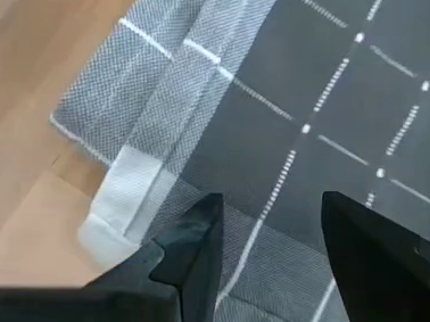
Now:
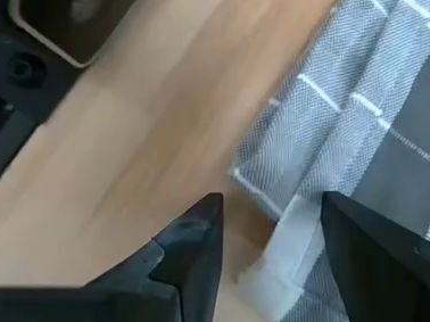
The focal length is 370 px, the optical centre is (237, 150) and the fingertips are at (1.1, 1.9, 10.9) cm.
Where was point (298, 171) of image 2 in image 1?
[128, 119]
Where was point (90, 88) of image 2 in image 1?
out of view
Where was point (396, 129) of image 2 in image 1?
[241, 79]
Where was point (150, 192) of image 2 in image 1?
out of view
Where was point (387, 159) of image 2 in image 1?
[232, 111]
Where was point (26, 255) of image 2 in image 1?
out of view
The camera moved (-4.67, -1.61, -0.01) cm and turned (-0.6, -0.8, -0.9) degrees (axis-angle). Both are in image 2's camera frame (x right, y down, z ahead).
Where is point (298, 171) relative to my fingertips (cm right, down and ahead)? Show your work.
Same point in image 1: (128, 119)
Lens distortion: small
With the camera's turn undone = (128, 119) rotated by (0.6, 0.8, 0.9) degrees = (134, 114)
Shift in x = 134 − 298 = -164 px
Pixels from centre = 134 − 237 = -103 px
Depth = (focal length × move right − pixels from centre × move ahead) ÷ shift = (370 × (-4.67) − (-103) × (-0.01)) ÷ (-164) = (-1727.9 − 1.03) ÷ (-164) = -1728.93 ÷ (-164) = 10.5 cm
Right of the camera = (x − centre x) × depth ÷ focal length = (298 − 237) × 10.5 ÷ 370 = 1.7 cm
Down from the camera = (y − centre y) × depth ÷ focal length = (171 − 150) × 10.5 ÷ 370 = 0.6 cm
From the fingertips = (right, down, depth) − fingertips = (1.7, 0.6, 10.5) − (1.1, 1.9, 10.9) = (0.6, -1.3, -0.4) cm
If I closed now, would that point be between the fingertips? maybe
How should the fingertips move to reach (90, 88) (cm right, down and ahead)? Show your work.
Same point in image 1: out of view, so can't triangulate
Depth by eye ≈ 10.0 cm
Right of the camera = (x − centre x) × depth ÷ focal length = (90 − 237) × 10.0 ÷ 370 = -4.0 cm
Down from the camera = (y − centre y) × depth ÷ focal length = (88 − 150) × 10.0 ÷ 370 = -1.7 cm
From the fingertips = (right, down, depth) − fingertips = (-4.0, -1.7, 10.0) − (1.1, 1.9, 10.9) = (-5.1, -3.6, -0.9) cm
If I closed now, would that point be between the fingertips? no
